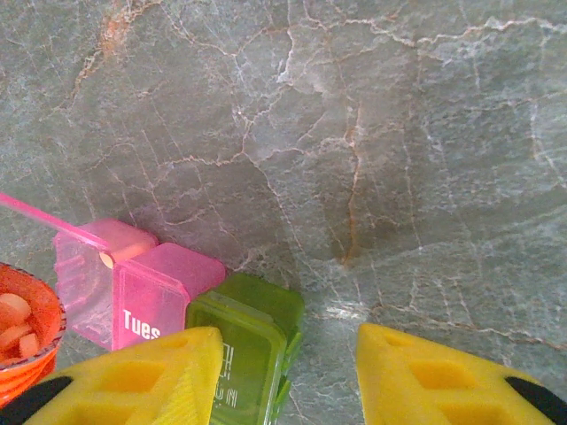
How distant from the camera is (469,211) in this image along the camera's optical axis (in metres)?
0.081

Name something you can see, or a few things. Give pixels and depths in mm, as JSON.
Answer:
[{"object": "green box", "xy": [244, 332], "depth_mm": 87}]

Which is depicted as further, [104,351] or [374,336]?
[104,351]

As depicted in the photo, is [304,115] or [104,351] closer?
[304,115]

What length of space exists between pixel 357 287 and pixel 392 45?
0.063 meters

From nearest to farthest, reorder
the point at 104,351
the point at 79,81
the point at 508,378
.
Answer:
1. the point at 508,378
2. the point at 79,81
3. the point at 104,351

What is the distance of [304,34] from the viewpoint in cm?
8.6

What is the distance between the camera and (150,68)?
10.8 cm

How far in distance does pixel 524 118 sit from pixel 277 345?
2.98 inches

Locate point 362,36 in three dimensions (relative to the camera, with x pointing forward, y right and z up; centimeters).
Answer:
(8.1, 1.8, 4.1)

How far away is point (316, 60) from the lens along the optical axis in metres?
0.087

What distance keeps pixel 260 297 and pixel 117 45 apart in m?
0.092

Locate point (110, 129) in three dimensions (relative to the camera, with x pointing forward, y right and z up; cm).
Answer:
(12.2, -6.2, 2.8)

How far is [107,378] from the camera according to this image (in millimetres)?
65

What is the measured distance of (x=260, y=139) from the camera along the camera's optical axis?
9.9 cm

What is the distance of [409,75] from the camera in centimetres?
7.9

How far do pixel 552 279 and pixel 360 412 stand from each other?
0.068 m

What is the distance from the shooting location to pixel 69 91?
0.410 feet
